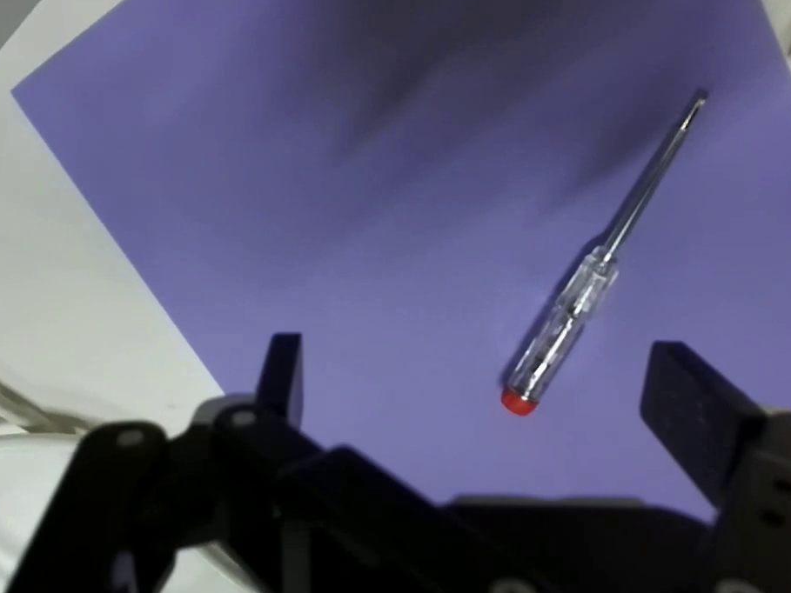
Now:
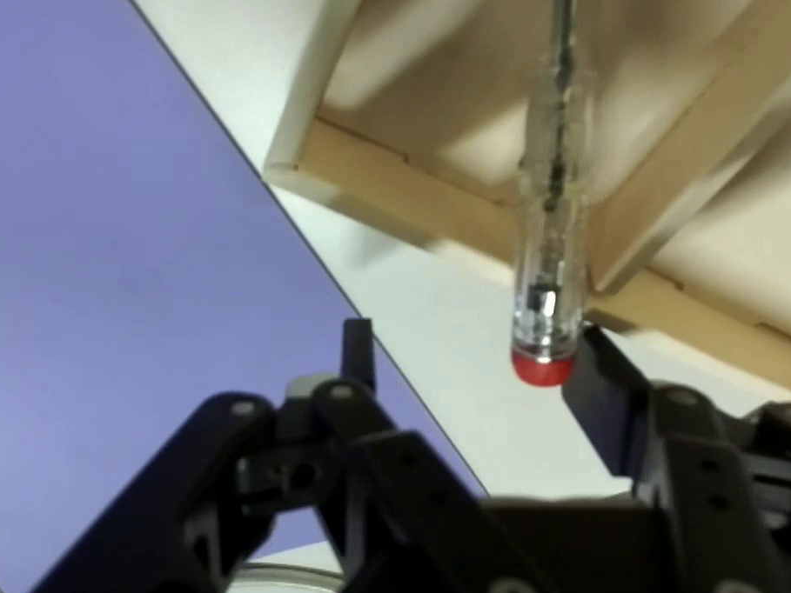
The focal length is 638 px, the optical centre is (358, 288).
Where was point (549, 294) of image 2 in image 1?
moved
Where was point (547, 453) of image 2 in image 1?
out of view
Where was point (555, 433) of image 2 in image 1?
out of view
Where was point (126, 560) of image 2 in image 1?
on the gripper
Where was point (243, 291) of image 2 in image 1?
[748, 197]
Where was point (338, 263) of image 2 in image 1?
out of view
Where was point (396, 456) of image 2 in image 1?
on the gripper
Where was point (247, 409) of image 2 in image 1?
on the gripper
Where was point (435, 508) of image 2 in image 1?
on the gripper
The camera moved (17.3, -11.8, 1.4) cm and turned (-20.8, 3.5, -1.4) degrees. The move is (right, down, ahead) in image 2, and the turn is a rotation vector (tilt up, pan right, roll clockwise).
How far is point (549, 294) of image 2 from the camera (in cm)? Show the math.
Match in image 1: it moved, so can't triangulate
Estimated depth ≈ 14.5 cm
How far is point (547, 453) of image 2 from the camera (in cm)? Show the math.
Match in image 1: out of view, so can't triangulate
Estimated depth ≈ 25.1 cm
